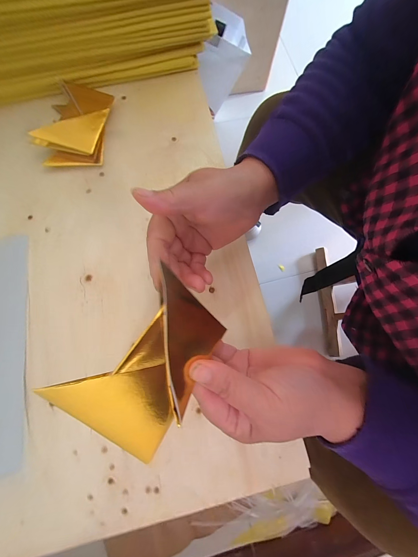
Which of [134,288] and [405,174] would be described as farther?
[134,288]

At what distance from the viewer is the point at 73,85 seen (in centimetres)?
31.9

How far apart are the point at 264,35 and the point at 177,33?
662mm

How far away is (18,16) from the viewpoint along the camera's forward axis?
0.879ft

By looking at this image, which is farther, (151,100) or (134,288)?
(151,100)

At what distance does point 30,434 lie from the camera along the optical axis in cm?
24.2

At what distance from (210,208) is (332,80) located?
0.572 feet

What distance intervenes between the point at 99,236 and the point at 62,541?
0.310 m

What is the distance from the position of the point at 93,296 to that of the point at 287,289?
0.578 metres

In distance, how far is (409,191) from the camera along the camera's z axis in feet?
0.609

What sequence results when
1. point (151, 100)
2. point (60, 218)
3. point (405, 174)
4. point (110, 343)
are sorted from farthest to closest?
point (151, 100) → point (60, 218) → point (110, 343) → point (405, 174)

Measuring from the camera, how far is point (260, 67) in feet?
2.777

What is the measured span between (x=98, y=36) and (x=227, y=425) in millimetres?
457

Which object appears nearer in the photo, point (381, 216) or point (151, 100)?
point (381, 216)

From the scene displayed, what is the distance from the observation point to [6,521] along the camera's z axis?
224mm

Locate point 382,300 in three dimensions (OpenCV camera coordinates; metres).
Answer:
(0.161, 0.020, 0.218)

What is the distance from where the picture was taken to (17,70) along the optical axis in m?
0.308

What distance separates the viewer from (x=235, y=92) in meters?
0.883

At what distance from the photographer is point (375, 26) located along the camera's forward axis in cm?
20.6

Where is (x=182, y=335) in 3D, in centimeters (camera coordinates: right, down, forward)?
(-1.8, 4.0, 16.3)

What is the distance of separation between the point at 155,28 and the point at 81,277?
1.092 ft

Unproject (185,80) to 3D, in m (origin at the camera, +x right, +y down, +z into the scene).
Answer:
(-0.036, -0.303, 0.360)

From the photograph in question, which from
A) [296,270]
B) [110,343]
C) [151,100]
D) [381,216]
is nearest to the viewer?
[381,216]
